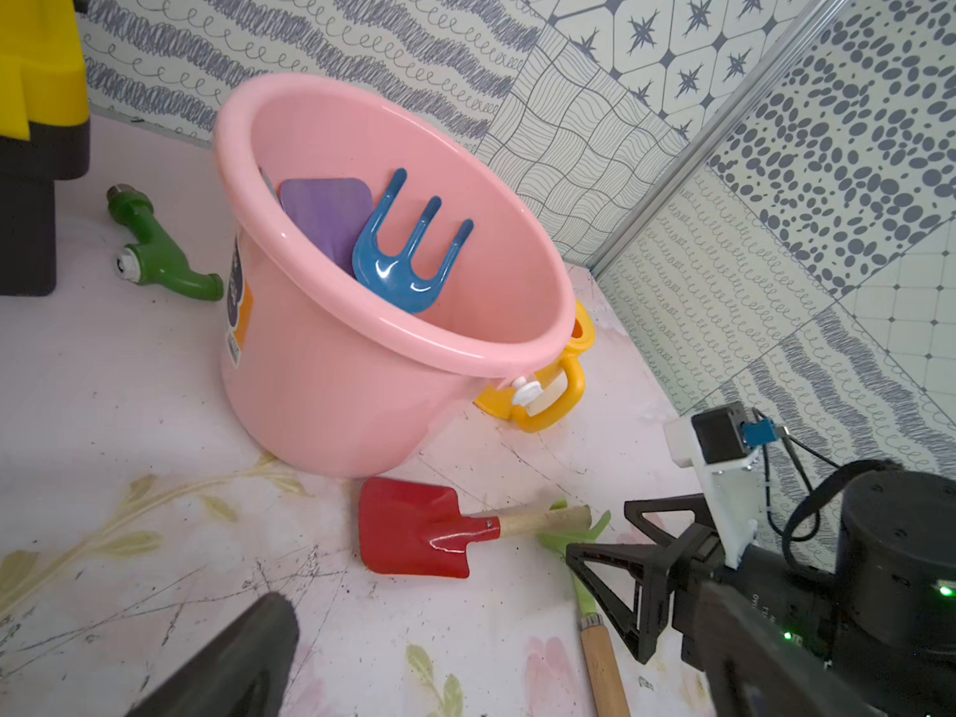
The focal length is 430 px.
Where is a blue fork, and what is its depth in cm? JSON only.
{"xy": [387, 274], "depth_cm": 32.2}
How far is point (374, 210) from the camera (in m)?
0.334
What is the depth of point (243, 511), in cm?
27.1
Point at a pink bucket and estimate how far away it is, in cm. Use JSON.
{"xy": [349, 377], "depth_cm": 21.7}
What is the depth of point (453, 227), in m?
0.352
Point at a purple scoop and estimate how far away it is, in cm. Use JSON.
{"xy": [328, 208], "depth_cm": 30.4}
